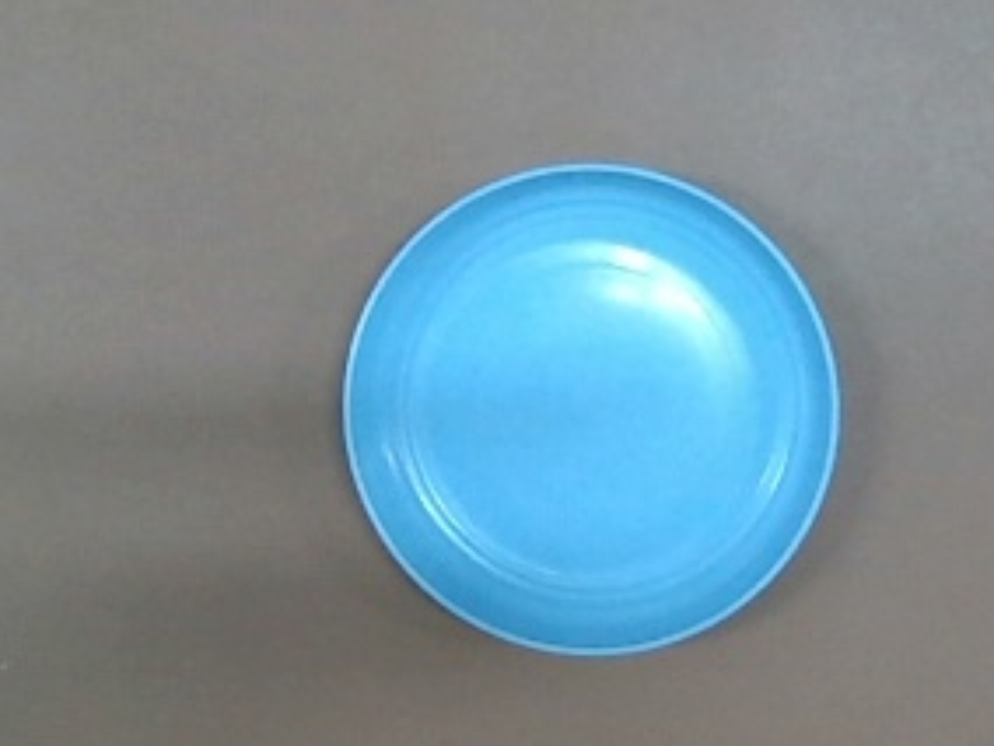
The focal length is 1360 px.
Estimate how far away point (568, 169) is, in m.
0.53
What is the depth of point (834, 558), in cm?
56.6
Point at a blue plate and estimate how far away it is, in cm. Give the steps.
Pixel: (593, 408)
Opposite edges: (344, 411), (838, 411)
Size in pixels = 838 - 344 = 494 px
True size ≈ 19.8 cm
Depth = focal length * true size / size in pixels = 1360 * 19.8 / 494 = 54.5 cm
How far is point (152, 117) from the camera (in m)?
0.56
